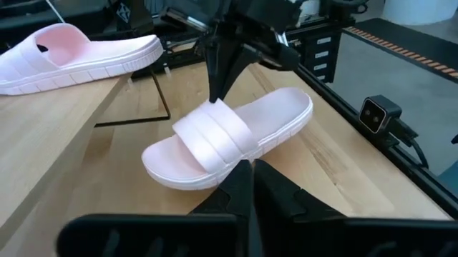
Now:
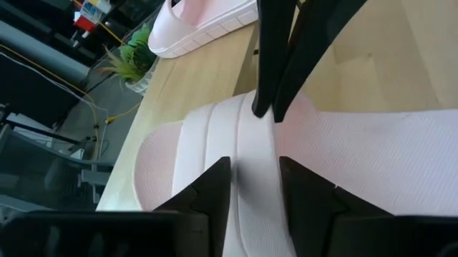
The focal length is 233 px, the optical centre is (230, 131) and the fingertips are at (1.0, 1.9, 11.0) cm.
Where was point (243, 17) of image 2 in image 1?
[111, 68]
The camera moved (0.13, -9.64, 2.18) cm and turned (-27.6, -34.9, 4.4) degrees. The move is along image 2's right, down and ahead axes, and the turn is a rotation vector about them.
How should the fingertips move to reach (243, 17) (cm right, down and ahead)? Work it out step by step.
Match in image 1: (111, 68)
Lens distortion: small
With the camera's turn undone = (111, 68) rotated by (27.6, 34.9, -4.4) degrees = (245, -60)
Shift in y = -60 - 17 = -77 px
Pixels from centre = -60 - 131 = -191 px
Depth = (focal length · move down - pixels from centre · move ahead) / shift = (233 · (-9.64) - (-191) · 2.18) / (-77) = (-2246.12 - (-416.38)) / (-77) = -1829.74 / (-77) = 23.8 cm
Right of the camera ≈ 1.3 cm
Down from the camera ≈ -11.8 cm
Offset = (right, down, depth) - fingertips = (1.3, -11.8, 23.8) - (1.0, 1.9, 11.0) = (0.3, -13.7, 12.8) cm
If I closed now, would that point be between the fingertips? no
